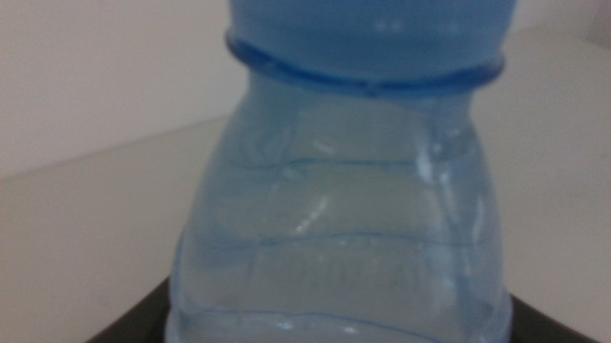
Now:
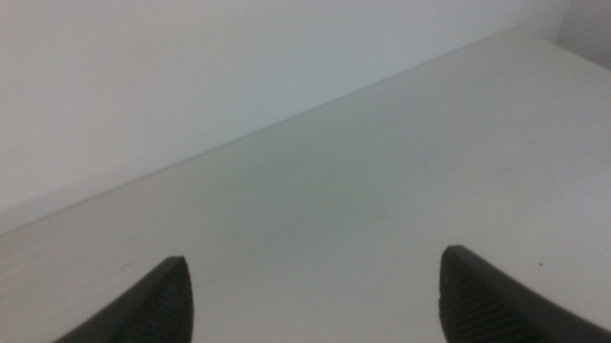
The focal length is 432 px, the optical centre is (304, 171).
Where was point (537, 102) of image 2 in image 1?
[547, 112]
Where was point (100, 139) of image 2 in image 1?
out of view
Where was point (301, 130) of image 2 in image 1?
[210, 132]
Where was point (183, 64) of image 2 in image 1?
out of view
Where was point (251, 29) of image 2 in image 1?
out of view
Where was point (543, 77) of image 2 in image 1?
[546, 87]
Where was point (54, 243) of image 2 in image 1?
out of view
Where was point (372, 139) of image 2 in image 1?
[320, 148]
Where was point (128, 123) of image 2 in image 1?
out of view
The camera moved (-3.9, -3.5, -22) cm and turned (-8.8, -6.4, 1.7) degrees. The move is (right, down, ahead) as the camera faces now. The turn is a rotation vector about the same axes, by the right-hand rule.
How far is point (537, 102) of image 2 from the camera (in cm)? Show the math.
Match in image 1: (547, 112)
Lens distortion: small
With the camera's turn undone = (547, 112) rotated by (8.8, 6.4, -1.7) degrees = (623, 26)
Shift in x = 623 - 537 = 86 px
Pixels from centre = 623 - 304 = 319 px
Depth = (focal length · move right - pixels from centre · move ahead) / shift = (432 · (-3.9) - 319 · (-22)) / 86 = (-1684.8 - (-7018)) / 86 = 5333.2 / 86 = 62.0 cm
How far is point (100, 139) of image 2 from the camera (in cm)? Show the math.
Match in image 1: out of view, so can't triangulate
Depth ≈ 48.8 cm
